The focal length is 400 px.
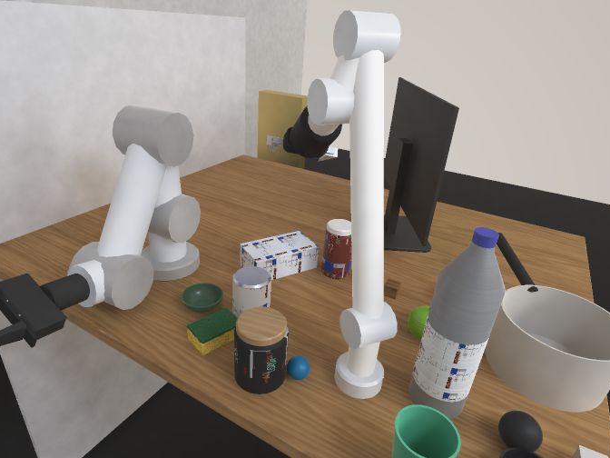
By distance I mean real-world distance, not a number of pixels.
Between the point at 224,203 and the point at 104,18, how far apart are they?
62.0 cm

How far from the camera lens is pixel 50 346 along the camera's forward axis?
1216mm

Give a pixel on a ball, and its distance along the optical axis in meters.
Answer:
(520, 431), 0.583 meters

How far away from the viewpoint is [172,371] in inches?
26.95

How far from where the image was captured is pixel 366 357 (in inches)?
25.38

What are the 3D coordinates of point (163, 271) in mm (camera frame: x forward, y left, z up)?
(898, 321, -96)

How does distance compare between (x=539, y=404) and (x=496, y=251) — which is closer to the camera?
(x=539, y=404)

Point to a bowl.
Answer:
(201, 297)

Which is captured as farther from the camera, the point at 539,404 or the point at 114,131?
the point at 114,131

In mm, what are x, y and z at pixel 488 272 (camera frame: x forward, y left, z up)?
(543, -242, -57)

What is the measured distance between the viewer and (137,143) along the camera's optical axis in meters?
0.78

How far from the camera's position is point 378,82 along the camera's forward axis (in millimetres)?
541

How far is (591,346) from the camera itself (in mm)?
775

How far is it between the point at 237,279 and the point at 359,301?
252mm

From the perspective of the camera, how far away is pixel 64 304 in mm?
685

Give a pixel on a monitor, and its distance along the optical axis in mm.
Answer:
(415, 165), 1045 mm

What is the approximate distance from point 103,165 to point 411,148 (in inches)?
35.80

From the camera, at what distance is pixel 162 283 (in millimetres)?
905

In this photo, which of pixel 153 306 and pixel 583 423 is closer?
pixel 583 423

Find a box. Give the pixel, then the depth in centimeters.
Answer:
[280, 254], 94.0 centimeters

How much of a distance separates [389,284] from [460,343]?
1.134 feet
